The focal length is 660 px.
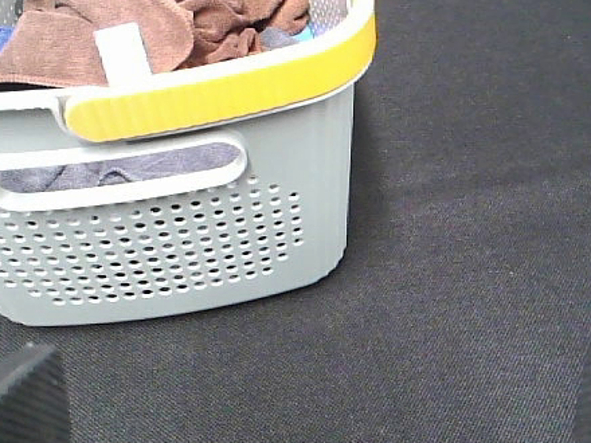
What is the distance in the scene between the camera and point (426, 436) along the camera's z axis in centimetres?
36.8

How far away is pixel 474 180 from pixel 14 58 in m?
0.322

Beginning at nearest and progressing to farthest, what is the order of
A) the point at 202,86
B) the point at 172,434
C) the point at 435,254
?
the point at 202,86
the point at 172,434
the point at 435,254

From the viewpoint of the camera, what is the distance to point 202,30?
0.464 meters

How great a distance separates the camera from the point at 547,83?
553 mm

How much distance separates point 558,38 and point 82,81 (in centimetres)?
41.7

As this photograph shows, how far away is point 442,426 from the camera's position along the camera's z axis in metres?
0.372

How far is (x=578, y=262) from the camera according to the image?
1.427 ft

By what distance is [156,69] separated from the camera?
1.358 ft

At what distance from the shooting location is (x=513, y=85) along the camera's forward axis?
55.5 centimetres

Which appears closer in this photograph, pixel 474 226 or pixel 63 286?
pixel 63 286

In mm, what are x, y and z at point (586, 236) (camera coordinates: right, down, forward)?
(199, 11, 448)

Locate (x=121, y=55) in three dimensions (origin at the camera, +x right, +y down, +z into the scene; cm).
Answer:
(-10.6, -10.1, 41.0)

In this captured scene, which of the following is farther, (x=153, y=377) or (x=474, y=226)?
(x=474, y=226)

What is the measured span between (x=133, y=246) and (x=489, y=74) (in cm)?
35.4

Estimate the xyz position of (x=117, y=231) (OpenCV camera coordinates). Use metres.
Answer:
(-0.093, 0.005, 0.353)

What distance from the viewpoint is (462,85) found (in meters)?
0.559

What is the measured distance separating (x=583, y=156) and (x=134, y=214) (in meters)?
0.340

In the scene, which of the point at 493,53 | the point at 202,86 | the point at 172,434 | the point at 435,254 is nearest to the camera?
the point at 202,86

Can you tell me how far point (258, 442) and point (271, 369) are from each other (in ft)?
0.146

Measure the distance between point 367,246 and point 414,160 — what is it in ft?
0.299

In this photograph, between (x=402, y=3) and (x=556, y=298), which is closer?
(x=556, y=298)

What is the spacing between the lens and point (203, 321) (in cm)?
42.8
